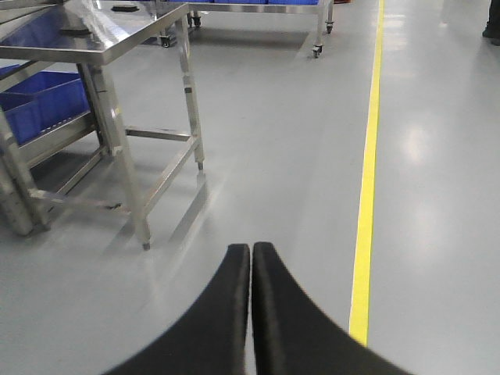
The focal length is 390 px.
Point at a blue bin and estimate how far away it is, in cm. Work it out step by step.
Pixel: (21, 111)
Endpoints: (13, 94), (34, 137)
Apparent size = sqrt((34 - 13)^2 + (137 - 94)^2) = 48 px
Physical size: about 20.8 cm
Depth = focal length * physical size / apparent size = 390 * 20.8 / 48 = 169.0 cm
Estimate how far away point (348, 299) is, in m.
1.298
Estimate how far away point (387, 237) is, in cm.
153.2
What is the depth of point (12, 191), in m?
1.494
